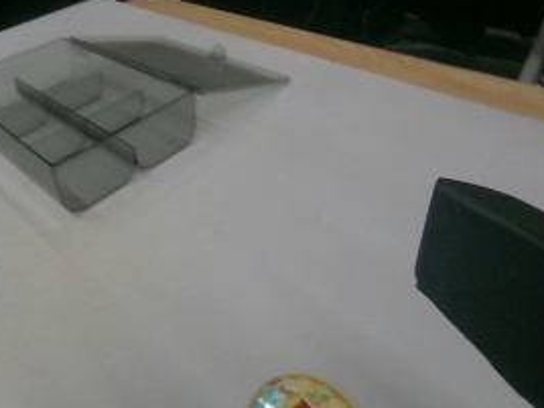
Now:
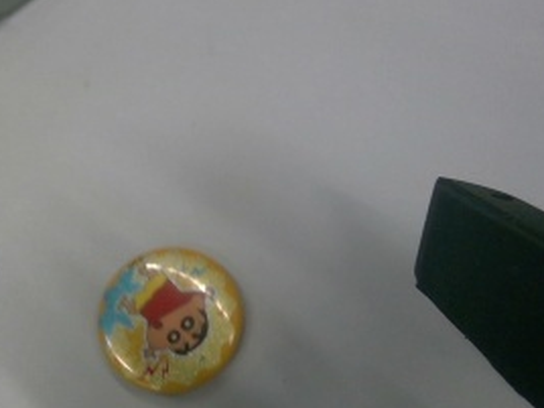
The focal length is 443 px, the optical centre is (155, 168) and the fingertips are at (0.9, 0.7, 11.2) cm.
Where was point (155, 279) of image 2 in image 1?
[293, 398]
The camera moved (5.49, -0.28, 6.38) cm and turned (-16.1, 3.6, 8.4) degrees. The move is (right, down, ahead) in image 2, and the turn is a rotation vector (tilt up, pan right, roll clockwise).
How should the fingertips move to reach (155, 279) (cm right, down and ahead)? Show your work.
In image 1: (293, 398)
Lens distortion: small
Without the rotation = (293, 398) rotated by (16.1, -3.6, -8.4) degrees = (272, 237)
Shift in x = 272 - 155 = 117 px
Pixels from centre = 272 - 155 = 117 px
Depth = (focal length * move right - pixels from centre * move ahead) / shift = (443 * 5.49 - 117 * 6.38) / 117 = (2432.07 - 746.46) / 117 = 1685.61 / 117 = 14.4 cm
Right of the camera = (x - centre x) * depth / focal length = (155 - 155) * 14.4 / 443 = 0.0 cm
Down from the camera = (y - centre y) * depth / focal length = (279 - 168) * 14.4 / 443 = 3.6 cm
Offset = (right, down, depth) - fingertips = (0.0, 3.6, 14.4) - (0.9, 0.7, 11.2) = (-0.9, 2.9, 3.2) cm
If I closed now, would that point be between the fingertips? no
